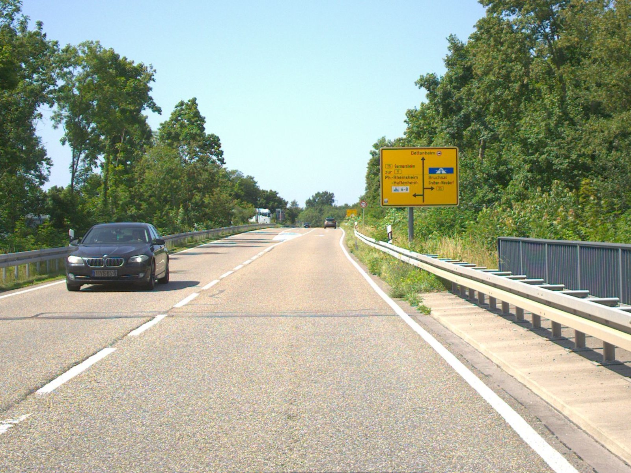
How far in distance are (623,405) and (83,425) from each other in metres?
3.92

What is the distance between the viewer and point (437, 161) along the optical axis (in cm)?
5709

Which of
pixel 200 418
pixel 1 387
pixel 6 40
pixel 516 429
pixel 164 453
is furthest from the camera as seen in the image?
pixel 6 40

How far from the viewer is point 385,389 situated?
11584mm

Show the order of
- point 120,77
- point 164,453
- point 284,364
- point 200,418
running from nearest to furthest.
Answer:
point 164,453 < point 200,418 < point 284,364 < point 120,77

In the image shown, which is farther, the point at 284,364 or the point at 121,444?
the point at 284,364

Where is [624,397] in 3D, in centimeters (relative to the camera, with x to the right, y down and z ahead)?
(235, 122, 1027)

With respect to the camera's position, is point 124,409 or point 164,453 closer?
point 164,453

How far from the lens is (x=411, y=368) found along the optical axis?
43.2 ft

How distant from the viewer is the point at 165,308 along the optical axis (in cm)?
2199

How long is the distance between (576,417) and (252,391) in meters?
2.87

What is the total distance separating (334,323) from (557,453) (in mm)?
10554

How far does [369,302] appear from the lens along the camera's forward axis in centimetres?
2356

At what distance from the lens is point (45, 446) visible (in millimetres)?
8714

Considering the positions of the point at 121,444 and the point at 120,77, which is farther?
the point at 120,77

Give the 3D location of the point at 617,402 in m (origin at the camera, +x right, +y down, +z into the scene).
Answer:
(2.23, 1.22, 9.95)

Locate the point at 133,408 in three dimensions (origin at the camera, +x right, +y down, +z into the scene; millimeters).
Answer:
(-1404, 1322, 10466)

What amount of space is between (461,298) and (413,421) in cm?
1378

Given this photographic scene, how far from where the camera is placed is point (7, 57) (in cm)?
5265

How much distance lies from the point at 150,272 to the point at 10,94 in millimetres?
32194

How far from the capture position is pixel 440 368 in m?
13.1

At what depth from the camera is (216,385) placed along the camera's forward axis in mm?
11765

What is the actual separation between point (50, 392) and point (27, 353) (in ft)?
11.3
